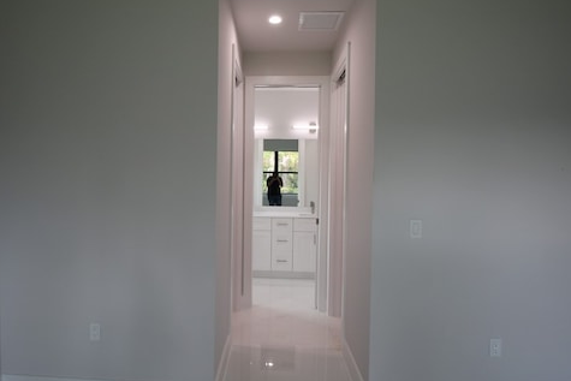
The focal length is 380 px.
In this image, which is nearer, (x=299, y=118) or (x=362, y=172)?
(x=362, y=172)

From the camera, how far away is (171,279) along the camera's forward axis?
7.35 ft

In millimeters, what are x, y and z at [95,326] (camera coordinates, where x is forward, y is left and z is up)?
(2247, 1161, -829)

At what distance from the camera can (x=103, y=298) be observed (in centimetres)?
225

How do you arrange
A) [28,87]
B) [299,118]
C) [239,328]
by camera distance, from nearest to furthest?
[28,87], [239,328], [299,118]

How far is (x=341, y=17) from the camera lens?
3094 mm

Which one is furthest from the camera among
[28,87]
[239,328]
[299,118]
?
[299,118]

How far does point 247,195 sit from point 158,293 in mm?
1867

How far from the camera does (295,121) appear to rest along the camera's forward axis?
555 cm

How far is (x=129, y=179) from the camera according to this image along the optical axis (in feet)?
7.31

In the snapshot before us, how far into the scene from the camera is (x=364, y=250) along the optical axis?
2.42 metres

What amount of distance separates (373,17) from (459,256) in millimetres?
1466

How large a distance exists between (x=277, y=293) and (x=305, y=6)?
319 centimetres

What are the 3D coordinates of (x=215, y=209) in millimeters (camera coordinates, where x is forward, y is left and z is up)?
(2235, 417, -114)

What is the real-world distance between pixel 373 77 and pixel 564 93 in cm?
105

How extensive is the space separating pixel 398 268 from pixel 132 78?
6.28ft

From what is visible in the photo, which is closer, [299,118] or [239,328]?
[239,328]

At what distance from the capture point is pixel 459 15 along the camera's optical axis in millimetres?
2265

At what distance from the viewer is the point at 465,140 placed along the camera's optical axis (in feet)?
7.47

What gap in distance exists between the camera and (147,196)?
7.32 ft

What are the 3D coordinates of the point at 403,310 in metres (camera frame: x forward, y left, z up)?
(2.28, -0.66, -0.69)

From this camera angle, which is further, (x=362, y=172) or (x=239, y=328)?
(x=239, y=328)

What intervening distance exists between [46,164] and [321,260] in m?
2.73
